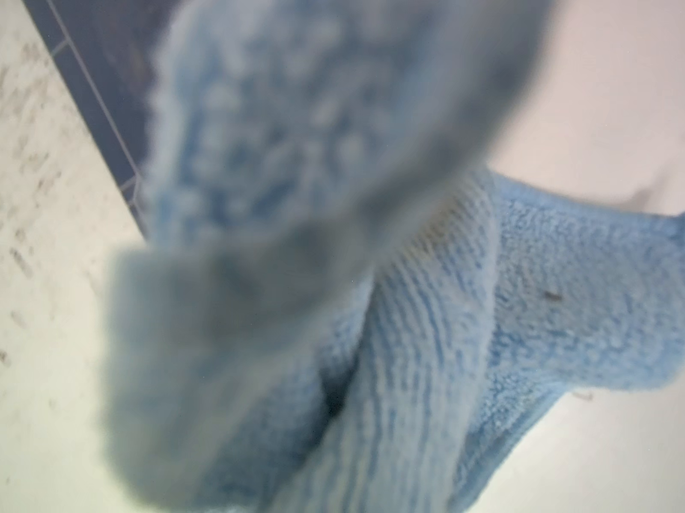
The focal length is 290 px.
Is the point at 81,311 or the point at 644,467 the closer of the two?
the point at 644,467

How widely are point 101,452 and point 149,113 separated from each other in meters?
0.128

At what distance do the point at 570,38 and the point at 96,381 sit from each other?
0.200m

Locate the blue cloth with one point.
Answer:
[548, 311]

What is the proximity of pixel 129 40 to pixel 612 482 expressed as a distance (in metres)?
0.210

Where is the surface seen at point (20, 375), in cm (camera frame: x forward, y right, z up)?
(12.0, -13.6, -4.7)

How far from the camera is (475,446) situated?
0.081m

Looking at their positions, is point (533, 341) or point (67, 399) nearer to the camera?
point (533, 341)

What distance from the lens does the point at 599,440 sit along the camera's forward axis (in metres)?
0.095

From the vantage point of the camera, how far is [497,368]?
0.080m

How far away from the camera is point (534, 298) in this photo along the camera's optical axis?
0.260 feet

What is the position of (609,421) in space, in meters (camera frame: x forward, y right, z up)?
(0.094, 0.086, -0.050)

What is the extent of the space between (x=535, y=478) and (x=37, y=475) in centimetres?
19.9

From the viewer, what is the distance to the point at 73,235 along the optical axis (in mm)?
112

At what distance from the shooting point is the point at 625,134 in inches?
3.43

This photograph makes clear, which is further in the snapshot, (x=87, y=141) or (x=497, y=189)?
(x=87, y=141)

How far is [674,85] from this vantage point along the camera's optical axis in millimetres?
85

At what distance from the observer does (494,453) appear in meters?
0.082
